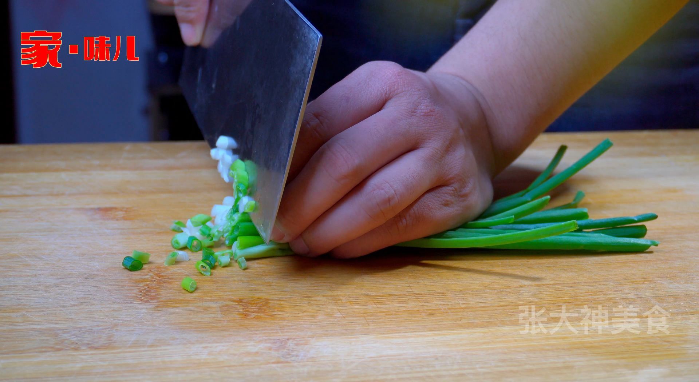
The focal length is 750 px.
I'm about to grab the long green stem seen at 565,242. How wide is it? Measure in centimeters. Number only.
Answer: 0.8
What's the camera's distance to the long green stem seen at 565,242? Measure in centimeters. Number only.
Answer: 38.7
